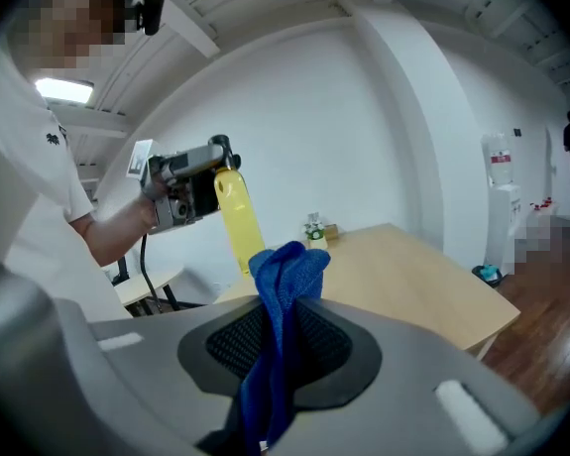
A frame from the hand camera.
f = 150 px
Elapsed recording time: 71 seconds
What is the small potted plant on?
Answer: The small potted plant is on the wooden table.
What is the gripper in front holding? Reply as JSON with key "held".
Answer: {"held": "blue cloth"}
Tell me the distance from the viewpoint to the spot located at [283, 298]. (in centimeters) Round it.
Answer: 10 cm.
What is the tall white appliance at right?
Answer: A water dispenser
How far away does the spot at [371, 299] sit from the point where this was shot (centimeters)? Round it.
Answer: 40 cm.
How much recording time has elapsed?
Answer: 71 seconds of recording time have elapsed.
Can you tell if the spot at [199, 316] is closer to the camera than the spot at [313, 190]? (Y/N)
Answer: Y.
Of the two, the spot at [335, 117] and the spot at [221, 323], which is closest to the camera?
Answer: The spot at [221, 323].
